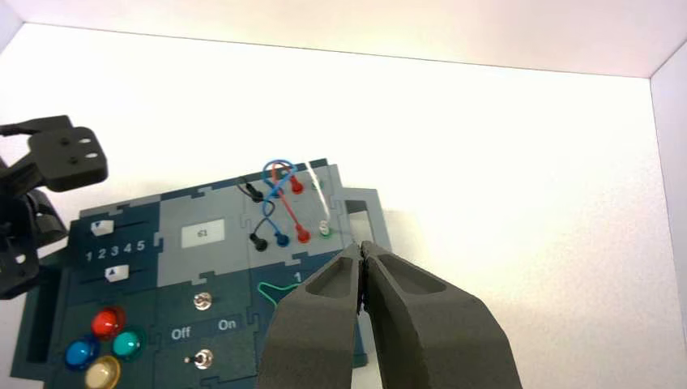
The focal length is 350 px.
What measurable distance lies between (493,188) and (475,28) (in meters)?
0.227

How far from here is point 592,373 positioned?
356 millimetres

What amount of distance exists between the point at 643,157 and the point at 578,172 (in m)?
0.085

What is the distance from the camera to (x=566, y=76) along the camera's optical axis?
1.659 feet

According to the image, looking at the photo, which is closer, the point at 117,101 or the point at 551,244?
the point at 551,244

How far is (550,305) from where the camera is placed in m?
0.386

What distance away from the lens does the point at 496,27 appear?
472 mm

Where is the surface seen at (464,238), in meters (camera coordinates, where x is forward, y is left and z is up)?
(0.426, -0.156, -0.052)

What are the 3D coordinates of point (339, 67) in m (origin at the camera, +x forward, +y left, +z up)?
(0.560, -0.003, 0.210)

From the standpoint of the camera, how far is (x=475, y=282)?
0.405 meters

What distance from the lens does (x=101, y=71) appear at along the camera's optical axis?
61.8cm

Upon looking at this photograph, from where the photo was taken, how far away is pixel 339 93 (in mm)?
539

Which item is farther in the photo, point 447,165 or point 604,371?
point 447,165

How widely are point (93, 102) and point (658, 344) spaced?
85.3cm

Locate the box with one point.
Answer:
[236, 279]

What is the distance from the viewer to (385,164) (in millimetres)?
479

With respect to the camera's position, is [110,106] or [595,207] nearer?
[595,207]

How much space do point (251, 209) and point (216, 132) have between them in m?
0.217
